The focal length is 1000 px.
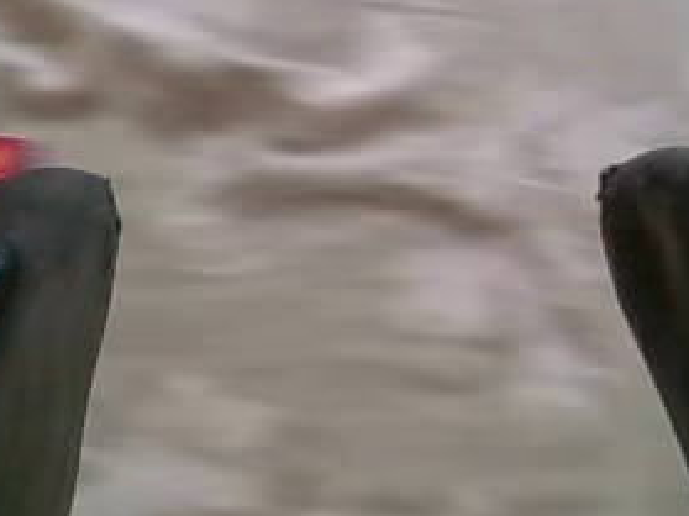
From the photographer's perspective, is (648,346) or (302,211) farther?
(302,211)

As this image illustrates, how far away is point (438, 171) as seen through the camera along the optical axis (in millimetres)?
349

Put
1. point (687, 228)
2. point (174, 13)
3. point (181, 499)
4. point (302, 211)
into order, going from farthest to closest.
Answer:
point (174, 13) → point (302, 211) → point (181, 499) → point (687, 228)

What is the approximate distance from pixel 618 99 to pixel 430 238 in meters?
0.103

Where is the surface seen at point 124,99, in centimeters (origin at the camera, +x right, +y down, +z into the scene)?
(-8.0, -5.7, 35.6)

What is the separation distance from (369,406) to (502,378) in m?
0.042

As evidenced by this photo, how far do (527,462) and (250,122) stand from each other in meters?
0.152

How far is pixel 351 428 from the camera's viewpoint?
293 mm

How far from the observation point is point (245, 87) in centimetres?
36.3

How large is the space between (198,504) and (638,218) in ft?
0.671

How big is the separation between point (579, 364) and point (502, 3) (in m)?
0.167

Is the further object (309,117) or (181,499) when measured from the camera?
(309,117)

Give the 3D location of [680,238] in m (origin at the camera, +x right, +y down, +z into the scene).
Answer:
(0.030, -0.002, 0.089)

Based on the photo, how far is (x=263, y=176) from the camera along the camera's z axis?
34.2 centimetres

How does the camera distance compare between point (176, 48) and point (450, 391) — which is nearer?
point (450, 391)

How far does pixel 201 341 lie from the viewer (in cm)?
30.6

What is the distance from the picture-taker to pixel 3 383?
0.067 metres

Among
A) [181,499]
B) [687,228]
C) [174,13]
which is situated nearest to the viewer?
[687,228]

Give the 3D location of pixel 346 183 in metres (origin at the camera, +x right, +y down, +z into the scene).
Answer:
(0.001, -0.026, 0.343)

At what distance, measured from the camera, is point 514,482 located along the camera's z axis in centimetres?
28.7

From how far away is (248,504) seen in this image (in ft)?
0.913

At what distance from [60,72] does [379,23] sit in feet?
0.408

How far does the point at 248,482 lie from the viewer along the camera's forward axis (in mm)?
282
